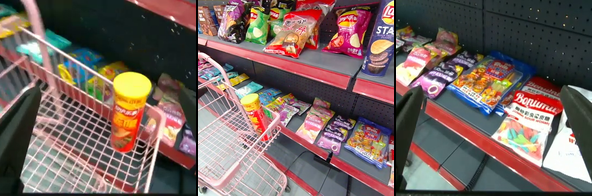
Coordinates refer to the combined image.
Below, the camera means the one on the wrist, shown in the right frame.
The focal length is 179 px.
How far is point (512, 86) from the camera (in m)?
0.528
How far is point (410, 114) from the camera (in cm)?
10.4
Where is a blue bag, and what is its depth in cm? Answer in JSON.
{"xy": [491, 76], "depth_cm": 55.4}
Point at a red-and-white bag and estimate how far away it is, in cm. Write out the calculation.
Position in the image: (529, 117)
Edges: (506, 117), (548, 133)
Size in pixels = √((548 - 506)² + (133 - 117)²) = 45 px
Real size ≈ 10.3 cm
Depth = focal length × real size / size in pixels = 179 × 10.3 / 45 = 41.0 cm
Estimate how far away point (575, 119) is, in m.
0.109
